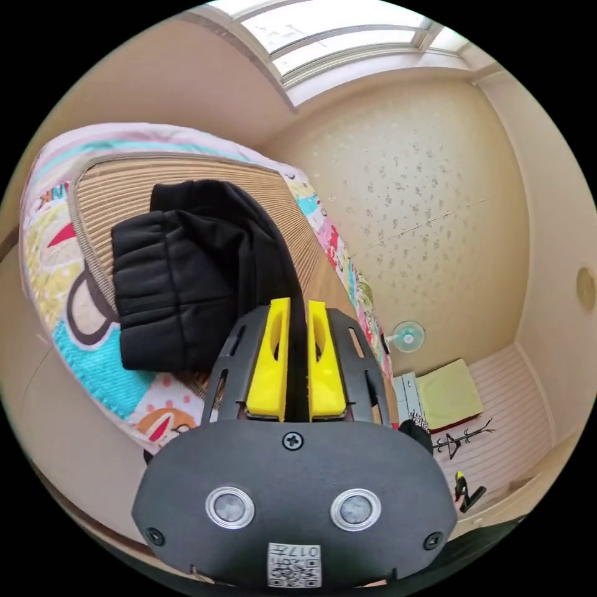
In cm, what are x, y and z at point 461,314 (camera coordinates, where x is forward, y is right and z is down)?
(177.0, 209.6, 13.0)

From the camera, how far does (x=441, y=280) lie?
1.629 m

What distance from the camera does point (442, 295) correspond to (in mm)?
1713

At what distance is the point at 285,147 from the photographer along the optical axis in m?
1.170

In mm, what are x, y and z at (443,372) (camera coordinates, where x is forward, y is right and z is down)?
(2159, 2249, 1066)

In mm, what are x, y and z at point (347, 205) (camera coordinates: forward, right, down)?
(1432, 414, -904)

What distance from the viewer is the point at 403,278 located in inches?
67.84

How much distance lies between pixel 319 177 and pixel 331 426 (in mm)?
1723

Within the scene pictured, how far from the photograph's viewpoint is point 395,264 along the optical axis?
1662 mm

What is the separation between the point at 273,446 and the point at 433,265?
2140 millimetres

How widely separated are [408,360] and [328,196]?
8.059ft

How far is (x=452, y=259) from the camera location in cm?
147.8

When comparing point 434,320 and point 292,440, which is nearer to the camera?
point 292,440

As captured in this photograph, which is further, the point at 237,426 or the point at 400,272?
the point at 400,272

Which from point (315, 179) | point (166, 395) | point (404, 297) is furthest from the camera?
point (404, 297)

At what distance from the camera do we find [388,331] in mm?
2108

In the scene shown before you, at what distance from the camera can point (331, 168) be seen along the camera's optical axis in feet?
4.117

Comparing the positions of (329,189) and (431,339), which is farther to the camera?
(431,339)

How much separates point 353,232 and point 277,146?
1068mm

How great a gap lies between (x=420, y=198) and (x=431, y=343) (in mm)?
1901

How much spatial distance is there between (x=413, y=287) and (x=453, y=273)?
0.544 meters

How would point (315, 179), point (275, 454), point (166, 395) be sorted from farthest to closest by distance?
point (315, 179) > point (166, 395) > point (275, 454)

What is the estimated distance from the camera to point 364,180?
127.2cm
